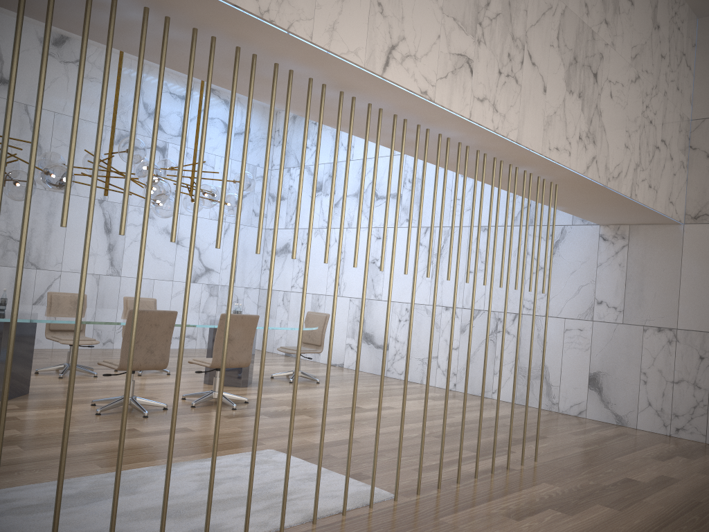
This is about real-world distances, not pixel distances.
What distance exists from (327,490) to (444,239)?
6.16 meters

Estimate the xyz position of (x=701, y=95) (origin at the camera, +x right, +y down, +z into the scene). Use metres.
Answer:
(4.12, -2.03, 7.29)

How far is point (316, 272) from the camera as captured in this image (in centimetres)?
1162

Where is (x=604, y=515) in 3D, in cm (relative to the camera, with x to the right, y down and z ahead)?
(167, 166, 409)

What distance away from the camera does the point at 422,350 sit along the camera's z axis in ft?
32.0

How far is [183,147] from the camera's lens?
9.13ft

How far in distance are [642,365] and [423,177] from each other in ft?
16.0

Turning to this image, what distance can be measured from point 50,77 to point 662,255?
924 cm

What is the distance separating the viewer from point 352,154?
37.0 feet

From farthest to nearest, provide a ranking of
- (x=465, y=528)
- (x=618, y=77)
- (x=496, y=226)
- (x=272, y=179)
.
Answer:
(x=272, y=179)
(x=618, y=77)
(x=496, y=226)
(x=465, y=528)

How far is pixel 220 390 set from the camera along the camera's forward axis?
2975mm

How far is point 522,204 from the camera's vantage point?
199 inches

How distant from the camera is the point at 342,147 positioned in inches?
451

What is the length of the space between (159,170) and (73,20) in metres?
4.16

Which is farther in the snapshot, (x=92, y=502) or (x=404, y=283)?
(x=404, y=283)

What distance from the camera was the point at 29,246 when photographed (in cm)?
952

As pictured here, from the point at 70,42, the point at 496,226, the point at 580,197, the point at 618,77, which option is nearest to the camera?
the point at 496,226

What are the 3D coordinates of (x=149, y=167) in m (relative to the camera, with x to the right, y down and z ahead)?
(-0.89, -0.43, 2.67)

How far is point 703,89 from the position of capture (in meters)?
7.28

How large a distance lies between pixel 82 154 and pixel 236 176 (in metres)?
3.86

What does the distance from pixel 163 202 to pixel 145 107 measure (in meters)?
4.73

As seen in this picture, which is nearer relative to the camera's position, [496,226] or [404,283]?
[496,226]

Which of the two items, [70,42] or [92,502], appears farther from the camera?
[70,42]
